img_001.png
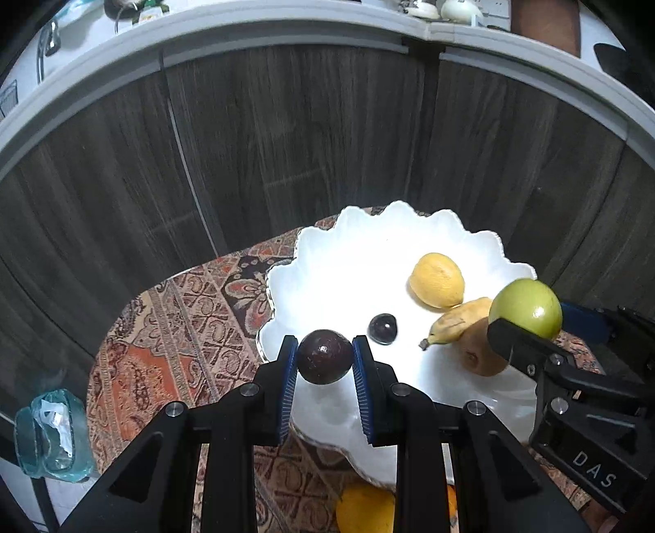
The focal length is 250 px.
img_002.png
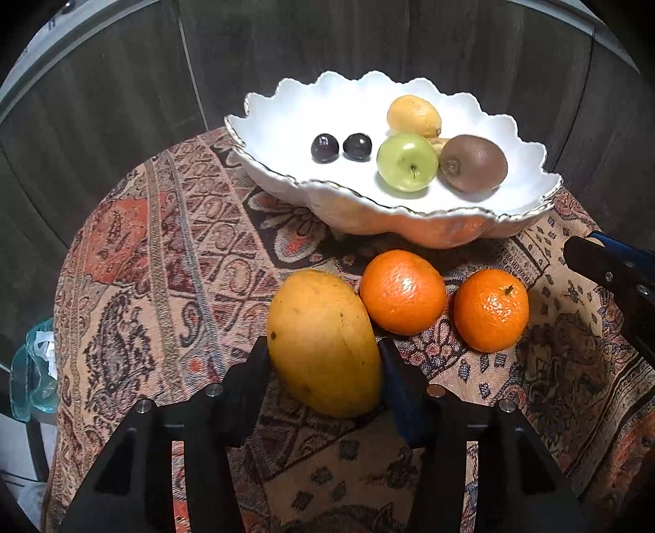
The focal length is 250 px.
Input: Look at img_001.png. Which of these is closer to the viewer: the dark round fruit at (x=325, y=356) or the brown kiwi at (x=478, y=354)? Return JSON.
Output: {"estimate": "dark round fruit"}
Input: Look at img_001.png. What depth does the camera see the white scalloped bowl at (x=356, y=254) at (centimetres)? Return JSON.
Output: {"estimate_cm": 27.8}
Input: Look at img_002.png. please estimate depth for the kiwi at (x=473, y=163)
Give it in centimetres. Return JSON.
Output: {"estimate_cm": 15.8}
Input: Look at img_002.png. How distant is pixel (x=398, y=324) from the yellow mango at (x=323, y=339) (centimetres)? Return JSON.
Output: {"estimate_cm": 4.0}
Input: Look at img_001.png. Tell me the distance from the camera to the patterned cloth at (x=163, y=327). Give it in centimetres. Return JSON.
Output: {"estimate_cm": 24.9}
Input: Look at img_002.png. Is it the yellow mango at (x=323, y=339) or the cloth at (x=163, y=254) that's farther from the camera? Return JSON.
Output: {"estimate": "cloth"}
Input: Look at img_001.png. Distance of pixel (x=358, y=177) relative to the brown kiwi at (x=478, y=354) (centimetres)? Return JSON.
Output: {"estimate_cm": 39.0}
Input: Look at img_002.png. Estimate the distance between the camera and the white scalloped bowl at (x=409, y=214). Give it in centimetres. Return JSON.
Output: {"estimate_cm": 10.5}
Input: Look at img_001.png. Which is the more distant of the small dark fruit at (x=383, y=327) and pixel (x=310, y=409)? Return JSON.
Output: {"estimate": "small dark fruit at (x=383, y=327)"}
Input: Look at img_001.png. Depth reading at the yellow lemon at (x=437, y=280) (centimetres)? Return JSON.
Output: {"estimate_cm": 22.7}
